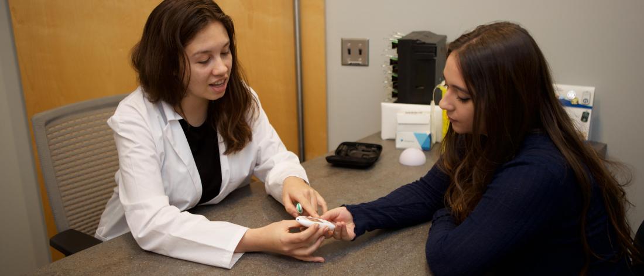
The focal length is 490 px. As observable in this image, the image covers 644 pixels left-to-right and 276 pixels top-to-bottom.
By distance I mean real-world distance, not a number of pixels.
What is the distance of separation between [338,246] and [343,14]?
5.02 ft

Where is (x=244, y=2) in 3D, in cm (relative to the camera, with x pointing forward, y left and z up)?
(227, 36, 63)

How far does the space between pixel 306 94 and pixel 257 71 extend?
328mm

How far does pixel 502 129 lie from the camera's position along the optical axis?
993 millimetres

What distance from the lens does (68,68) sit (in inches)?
68.4

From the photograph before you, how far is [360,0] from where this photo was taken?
2.32 m

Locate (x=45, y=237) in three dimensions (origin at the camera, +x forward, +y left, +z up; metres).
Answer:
(1.89, 1.07, -0.39)

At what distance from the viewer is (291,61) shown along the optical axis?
101 inches

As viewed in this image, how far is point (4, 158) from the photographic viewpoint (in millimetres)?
1753

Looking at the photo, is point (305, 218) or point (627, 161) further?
point (627, 161)

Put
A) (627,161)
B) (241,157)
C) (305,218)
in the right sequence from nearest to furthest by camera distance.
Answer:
(305,218)
(241,157)
(627,161)

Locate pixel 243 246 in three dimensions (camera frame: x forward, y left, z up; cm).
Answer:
(107, 17, -24)

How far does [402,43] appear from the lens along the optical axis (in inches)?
76.2

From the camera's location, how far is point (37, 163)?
1.79 m

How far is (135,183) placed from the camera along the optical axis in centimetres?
116

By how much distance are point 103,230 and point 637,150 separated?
1.84 m

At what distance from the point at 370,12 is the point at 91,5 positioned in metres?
1.20

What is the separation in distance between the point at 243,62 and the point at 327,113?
0.53 meters

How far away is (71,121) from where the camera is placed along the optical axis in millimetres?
1472

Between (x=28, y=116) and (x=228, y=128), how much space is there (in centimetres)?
83

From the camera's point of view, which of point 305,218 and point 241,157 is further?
point 241,157

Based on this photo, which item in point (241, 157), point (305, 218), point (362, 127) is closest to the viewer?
point (305, 218)
